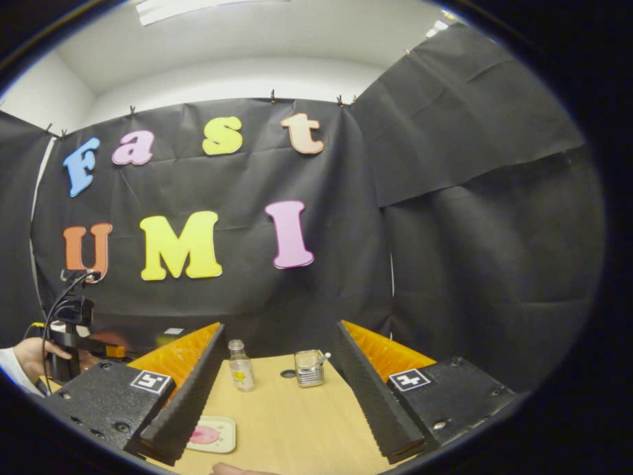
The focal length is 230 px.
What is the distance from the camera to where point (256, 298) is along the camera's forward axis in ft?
2.734

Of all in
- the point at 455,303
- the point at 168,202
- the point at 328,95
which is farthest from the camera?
the point at 328,95

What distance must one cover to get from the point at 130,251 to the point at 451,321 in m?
1.314

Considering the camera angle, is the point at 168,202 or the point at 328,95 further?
the point at 328,95

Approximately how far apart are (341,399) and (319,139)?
1.192m

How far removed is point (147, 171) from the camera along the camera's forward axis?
74.9 cm

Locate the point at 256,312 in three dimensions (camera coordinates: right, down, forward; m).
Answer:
(-0.236, 0.349, 0.830)

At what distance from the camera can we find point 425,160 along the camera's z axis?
0.746 metres

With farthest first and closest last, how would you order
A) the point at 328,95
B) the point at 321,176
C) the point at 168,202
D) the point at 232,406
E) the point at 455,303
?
the point at 328,95 > the point at 321,176 > the point at 168,202 > the point at 455,303 > the point at 232,406

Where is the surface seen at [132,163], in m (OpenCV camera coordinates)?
(-0.846, -0.414, 0.723)

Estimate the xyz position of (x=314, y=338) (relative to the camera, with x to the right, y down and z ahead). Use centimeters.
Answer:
(0.8, 50.3, 88.6)

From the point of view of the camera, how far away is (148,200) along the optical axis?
73.9 centimetres

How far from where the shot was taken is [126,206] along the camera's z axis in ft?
2.285

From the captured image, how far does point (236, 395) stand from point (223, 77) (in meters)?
1.808

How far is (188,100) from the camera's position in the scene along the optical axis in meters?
0.871

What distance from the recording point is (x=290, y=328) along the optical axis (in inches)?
34.04

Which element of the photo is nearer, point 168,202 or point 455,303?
point 455,303

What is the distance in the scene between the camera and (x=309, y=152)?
0.988m

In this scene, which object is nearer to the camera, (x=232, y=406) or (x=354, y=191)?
(x=232, y=406)

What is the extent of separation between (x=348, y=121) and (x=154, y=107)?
1115mm

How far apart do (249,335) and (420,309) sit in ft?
2.362

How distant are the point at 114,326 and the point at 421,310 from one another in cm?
133.0

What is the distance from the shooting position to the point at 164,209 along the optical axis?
0.762 metres
